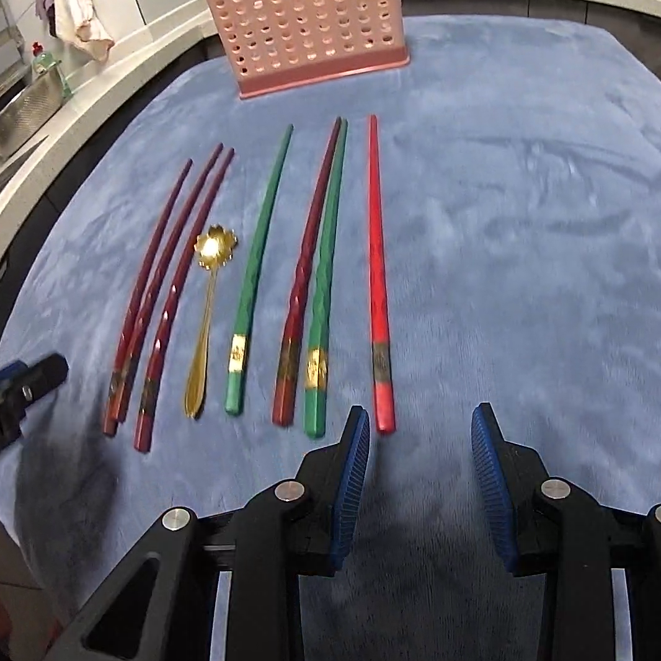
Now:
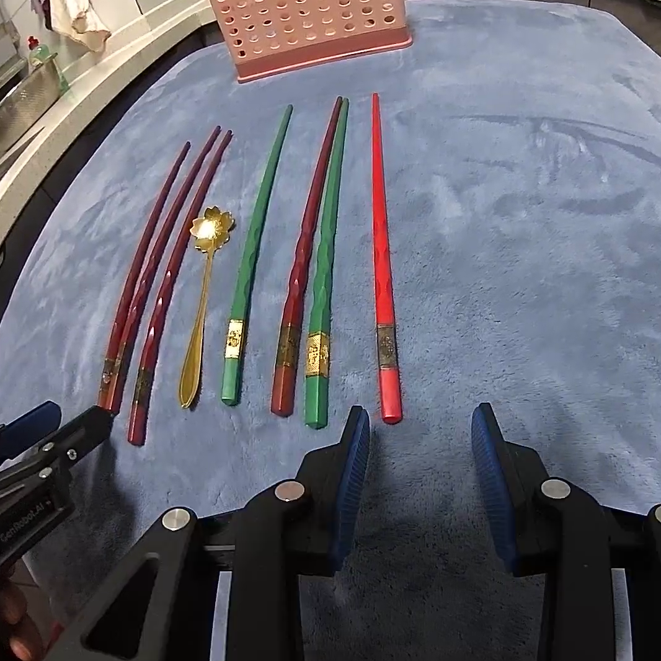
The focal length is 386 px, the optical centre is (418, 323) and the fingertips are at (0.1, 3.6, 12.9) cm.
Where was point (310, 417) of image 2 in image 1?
[309, 426]
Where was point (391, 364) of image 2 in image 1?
[385, 379]
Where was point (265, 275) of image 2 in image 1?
[267, 293]
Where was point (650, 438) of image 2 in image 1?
[630, 449]
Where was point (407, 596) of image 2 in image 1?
[399, 597]
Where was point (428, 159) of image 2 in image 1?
[423, 181]
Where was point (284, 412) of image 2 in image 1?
[284, 422]
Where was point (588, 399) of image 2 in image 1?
[571, 413]
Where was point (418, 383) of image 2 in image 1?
[411, 397]
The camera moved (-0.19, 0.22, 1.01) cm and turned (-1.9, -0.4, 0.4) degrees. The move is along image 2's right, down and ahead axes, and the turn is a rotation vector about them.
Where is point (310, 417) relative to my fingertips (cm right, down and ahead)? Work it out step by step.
In image 1: (309, 426)
Lens distortion: small
With the camera's turn undone = (309, 426) rotated by (1.9, 0.4, -0.4) degrees = (313, 413)
Disparity in y = 413 - 417 = -4 px, too small to triangulate
Estimated depth ~ 14.3 cm
Right of the camera ~ -4.2 cm
Down from the camera ~ 3.7 cm
From the fingertips = (right, down, depth) - fingertips = (-4.2, 3.7, 14.3) - (0.1, 3.6, 12.9) = (-4.3, 0.1, 1.4) cm
Between the fingers? maybe
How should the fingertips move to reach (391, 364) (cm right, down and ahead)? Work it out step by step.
In image 1: (385, 379)
Lens distortion: small
With the camera's turn undone = (385, 379) rotated by (1.9, 0.4, -0.4) degrees = (388, 366)
Disparity in x = 388 - 391 = -3 px, too small to triangulate
Estimated depth ~ 14.9 cm
Right of the camera = (x - centre x) * depth / focal length = (391 - 418) * 14.9 / 386 = -1.0 cm
Down from the camera = (y - centre y) * depth / focal length = (364 - 323) * 14.9 / 386 = 1.6 cm
From the fingertips = (right, down, depth) - fingertips = (-1.0, 1.6, 14.9) - (0.1, 3.6, 12.9) = (-1.1, -2.0, 2.0) cm
Between the fingers? no
